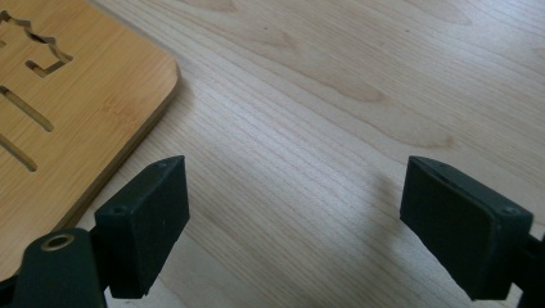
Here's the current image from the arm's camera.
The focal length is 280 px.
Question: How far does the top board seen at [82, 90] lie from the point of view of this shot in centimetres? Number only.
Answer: 12.1

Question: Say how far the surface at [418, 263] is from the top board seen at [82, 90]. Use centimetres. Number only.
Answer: 15.3

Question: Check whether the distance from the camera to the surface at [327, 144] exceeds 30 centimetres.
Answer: nope

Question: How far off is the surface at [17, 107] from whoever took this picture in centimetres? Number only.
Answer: 12.0

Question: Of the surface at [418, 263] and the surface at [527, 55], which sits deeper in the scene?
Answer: surface at [527, 55]

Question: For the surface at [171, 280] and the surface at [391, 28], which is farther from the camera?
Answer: surface at [391, 28]

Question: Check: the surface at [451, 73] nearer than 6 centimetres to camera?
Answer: nope

